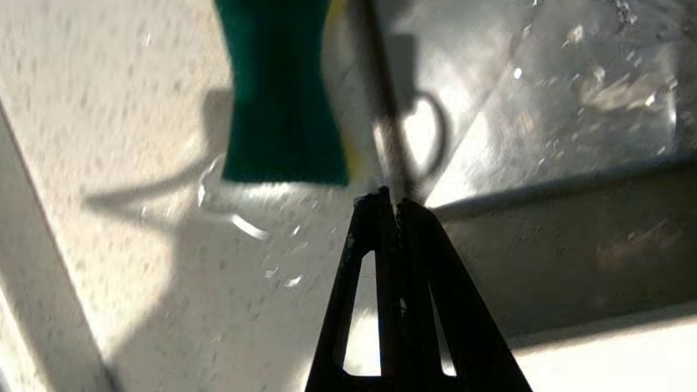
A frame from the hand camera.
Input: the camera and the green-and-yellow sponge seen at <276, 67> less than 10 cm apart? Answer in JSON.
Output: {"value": false}
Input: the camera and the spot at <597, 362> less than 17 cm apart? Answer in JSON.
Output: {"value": false}
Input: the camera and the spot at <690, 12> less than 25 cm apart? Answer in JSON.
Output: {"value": false}
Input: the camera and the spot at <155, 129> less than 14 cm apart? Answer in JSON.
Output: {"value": false}
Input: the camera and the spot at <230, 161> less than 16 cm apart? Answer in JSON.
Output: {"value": false}
